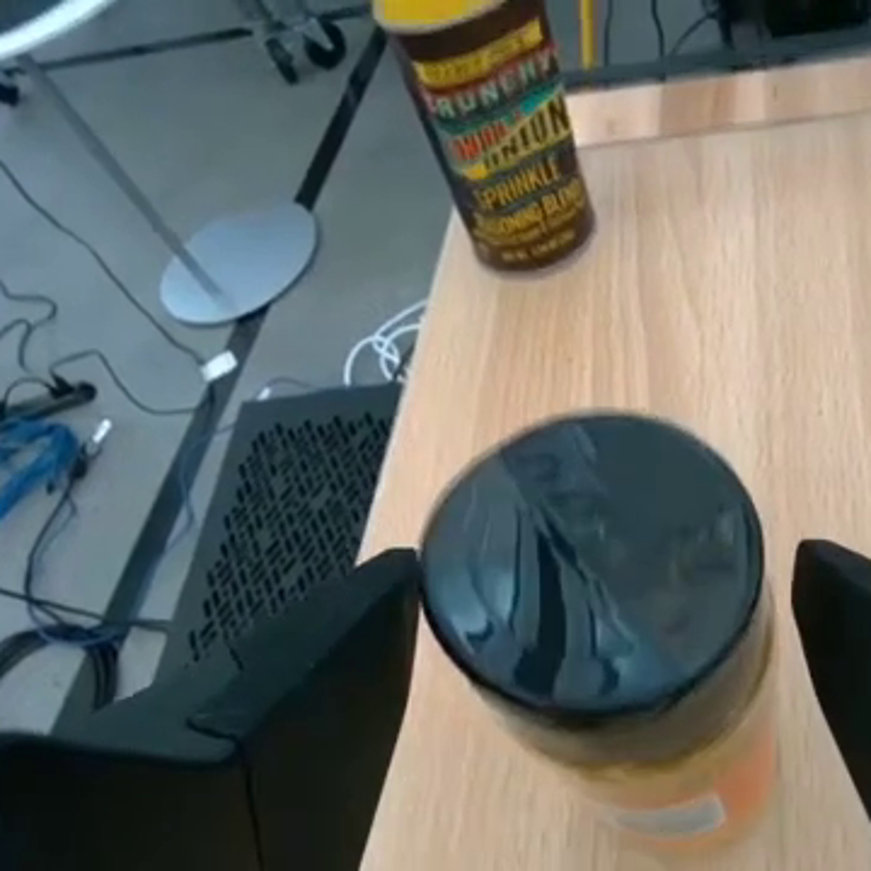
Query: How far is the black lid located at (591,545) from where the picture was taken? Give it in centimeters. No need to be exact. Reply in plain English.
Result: The z-distance from the camera to the black lid located at (591,545) is 10 centimeters.
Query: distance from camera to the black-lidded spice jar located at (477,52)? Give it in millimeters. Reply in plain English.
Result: From the lens, the black-lidded spice jar located at (477,52) is about 225 millimeters away.
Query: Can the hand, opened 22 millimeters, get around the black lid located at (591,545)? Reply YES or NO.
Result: NO.
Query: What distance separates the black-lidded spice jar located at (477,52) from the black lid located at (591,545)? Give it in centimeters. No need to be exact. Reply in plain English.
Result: Measured point to point, the black-lidded spice jar located at (477,52) and the black lid located at (591,545) are 18 centimeters apart.
